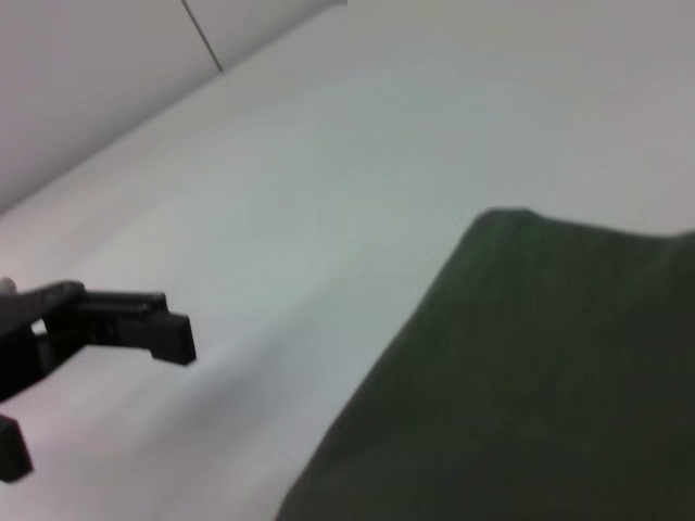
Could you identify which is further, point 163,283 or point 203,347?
point 163,283

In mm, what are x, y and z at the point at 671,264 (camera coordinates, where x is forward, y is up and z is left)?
(304, 0, -146)

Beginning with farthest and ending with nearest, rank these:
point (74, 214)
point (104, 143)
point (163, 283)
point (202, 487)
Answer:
point (104, 143), point (74, 214), point (163, 283), point (202, 487)

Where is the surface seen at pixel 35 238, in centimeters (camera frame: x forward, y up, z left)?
(61.0, 2.4, 29.2)

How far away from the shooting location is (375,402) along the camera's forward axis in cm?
30.3

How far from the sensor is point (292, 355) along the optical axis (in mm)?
355

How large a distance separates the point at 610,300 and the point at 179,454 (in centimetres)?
22.2

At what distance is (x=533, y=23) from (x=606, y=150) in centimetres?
20.9

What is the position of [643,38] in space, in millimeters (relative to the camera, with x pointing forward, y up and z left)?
(464, 158, -202)

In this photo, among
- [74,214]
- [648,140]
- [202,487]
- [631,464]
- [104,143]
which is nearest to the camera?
[631,464]

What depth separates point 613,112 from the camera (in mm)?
411

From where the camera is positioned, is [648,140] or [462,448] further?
[648,140]

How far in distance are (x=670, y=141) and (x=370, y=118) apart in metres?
0.235

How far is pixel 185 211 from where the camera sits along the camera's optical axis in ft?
1.760

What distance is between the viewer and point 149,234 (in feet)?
1.728

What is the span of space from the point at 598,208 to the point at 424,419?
0.154 m

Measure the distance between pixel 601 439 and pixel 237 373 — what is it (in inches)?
7.61

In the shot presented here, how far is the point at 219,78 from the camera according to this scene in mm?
755

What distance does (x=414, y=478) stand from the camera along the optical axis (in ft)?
0.864

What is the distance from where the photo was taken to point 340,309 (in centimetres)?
36.9

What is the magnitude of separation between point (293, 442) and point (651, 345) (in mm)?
164

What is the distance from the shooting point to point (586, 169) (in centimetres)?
37.9

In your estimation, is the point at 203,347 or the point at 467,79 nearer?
the point at 203,347
